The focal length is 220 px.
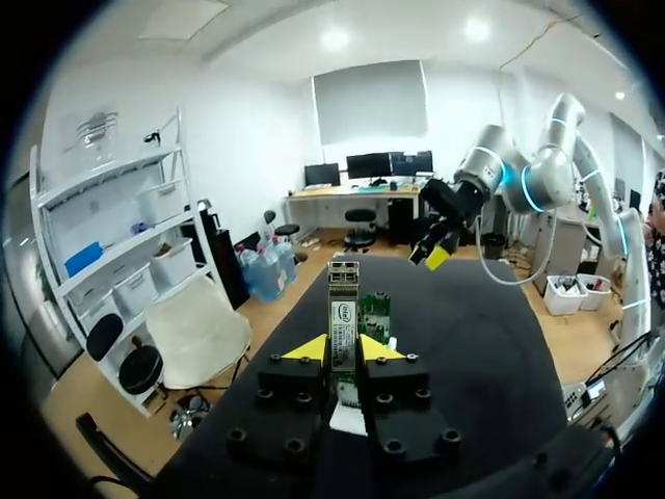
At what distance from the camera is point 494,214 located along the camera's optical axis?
92.56 inches

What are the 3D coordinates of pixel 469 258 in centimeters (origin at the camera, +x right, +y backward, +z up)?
(144.0, -219.8, -4.7)

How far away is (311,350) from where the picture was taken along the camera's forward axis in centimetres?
9.4

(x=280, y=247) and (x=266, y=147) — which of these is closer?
(x=280, y=247)

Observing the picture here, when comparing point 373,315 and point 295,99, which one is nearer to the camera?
point 373,315

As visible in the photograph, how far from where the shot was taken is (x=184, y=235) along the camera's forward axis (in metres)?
1.547

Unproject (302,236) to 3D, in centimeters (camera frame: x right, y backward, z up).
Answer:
(-62.4, -338.5, 27.8)

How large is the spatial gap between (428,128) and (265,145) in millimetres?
2157

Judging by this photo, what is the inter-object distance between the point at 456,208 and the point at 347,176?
2.859m

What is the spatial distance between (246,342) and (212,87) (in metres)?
2.474

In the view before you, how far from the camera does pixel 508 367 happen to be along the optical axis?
305mm

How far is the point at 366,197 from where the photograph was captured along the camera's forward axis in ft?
8.131

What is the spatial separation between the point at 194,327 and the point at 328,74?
355.3 centimetres

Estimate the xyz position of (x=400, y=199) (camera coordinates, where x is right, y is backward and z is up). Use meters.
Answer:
(0.688, -2.486, 0.656)

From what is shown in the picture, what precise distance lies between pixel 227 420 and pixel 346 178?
131.24 inches

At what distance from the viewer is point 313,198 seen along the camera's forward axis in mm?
2752

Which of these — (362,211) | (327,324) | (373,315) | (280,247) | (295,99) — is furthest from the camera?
(295,99)

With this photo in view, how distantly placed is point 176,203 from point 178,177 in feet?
1.970

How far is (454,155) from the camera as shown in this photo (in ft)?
7.873

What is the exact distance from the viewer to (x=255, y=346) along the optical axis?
145.1 cm

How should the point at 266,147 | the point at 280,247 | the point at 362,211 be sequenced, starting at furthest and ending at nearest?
the point at 266,147 > the point at 362,211 > the point at 280,247

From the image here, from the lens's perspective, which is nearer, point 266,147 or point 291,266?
point 291,266

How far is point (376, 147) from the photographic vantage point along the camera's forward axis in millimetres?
2789
